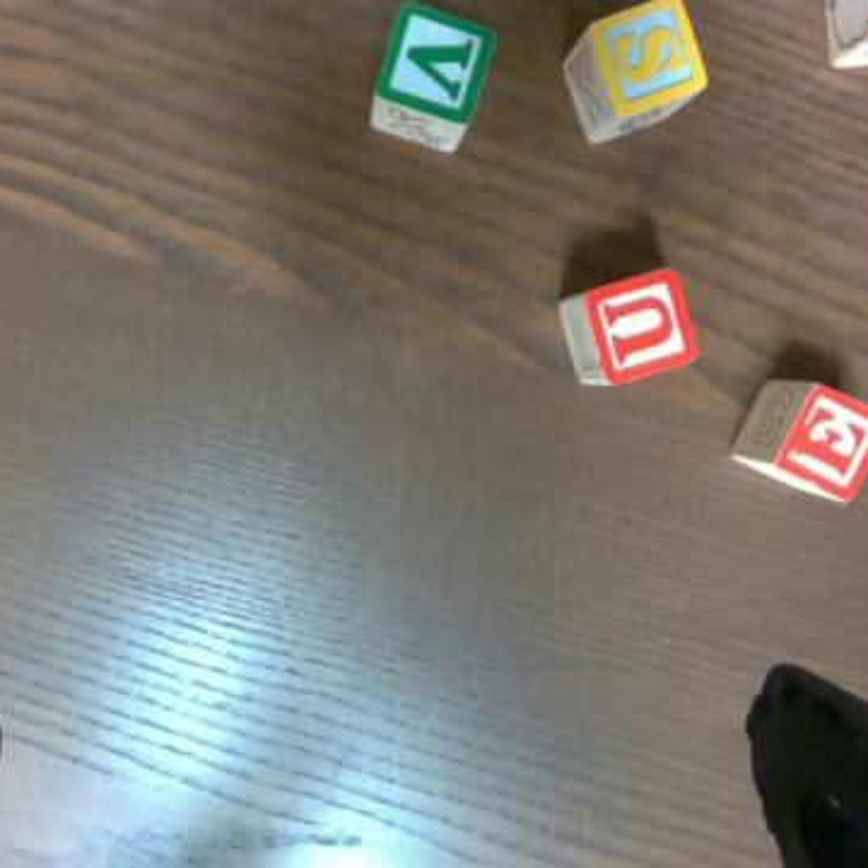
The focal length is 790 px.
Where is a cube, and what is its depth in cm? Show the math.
Pixel: (632, 61)
Edges: (572, 91), (696, 46)
Apparent size = √((696 - 572)² + (91 - 46)²) = 132 px
Actual size ≈ 3.9 cm
Depth = focal length · actual size / apparent size = 790 · 3.9 / 132 = 23.3 cm
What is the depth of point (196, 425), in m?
0.27
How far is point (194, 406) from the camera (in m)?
0.27
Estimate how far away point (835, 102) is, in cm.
26.7
